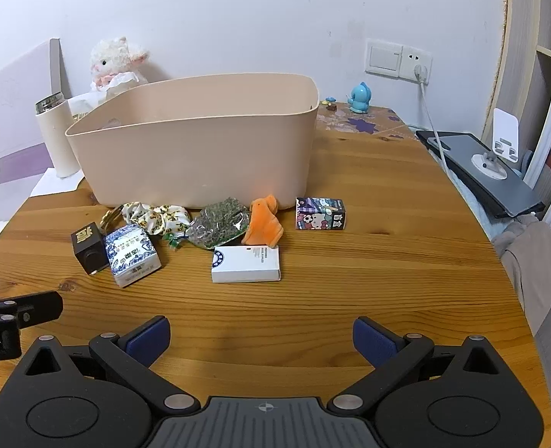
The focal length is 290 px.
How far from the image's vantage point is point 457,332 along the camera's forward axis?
7.92 inches

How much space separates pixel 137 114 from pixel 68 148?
0.462 ft

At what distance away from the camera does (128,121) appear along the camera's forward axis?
398 mm

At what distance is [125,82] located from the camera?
0.49 metres

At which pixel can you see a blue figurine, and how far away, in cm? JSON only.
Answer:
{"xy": [360, 97], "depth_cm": 57.0}

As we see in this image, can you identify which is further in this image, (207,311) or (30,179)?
(30,179)

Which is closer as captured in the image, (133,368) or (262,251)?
(133,368)

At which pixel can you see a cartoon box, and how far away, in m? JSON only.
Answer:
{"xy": [319, 213], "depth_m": 0.288}

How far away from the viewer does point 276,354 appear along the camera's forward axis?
197 mm

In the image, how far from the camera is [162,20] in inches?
20.02

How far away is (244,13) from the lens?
51.2cm

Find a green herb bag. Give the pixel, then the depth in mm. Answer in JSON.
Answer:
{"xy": [219, 222], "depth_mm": 269}

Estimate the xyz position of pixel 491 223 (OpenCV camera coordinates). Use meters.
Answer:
(0.436, -0.013, 0.458)

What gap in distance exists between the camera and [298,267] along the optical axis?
0.854ft

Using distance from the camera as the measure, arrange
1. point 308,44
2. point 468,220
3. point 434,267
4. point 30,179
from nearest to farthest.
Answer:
point 434,267, point 468,220, point 308,44, point 30,179

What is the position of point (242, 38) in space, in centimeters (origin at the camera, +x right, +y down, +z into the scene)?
(-7.2, -43.1, 55.5)

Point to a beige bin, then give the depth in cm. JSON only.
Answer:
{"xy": [198, 148], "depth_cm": 25.6}

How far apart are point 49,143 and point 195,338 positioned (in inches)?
17.16

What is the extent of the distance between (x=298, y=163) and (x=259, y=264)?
105mm

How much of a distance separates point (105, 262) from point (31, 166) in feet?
2.30

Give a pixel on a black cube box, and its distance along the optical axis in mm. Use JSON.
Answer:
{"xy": [89, 247], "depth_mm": 240}

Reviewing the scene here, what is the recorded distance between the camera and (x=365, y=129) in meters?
0.52

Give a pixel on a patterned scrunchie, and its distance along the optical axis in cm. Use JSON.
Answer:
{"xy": [156, 217], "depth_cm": 27.7}
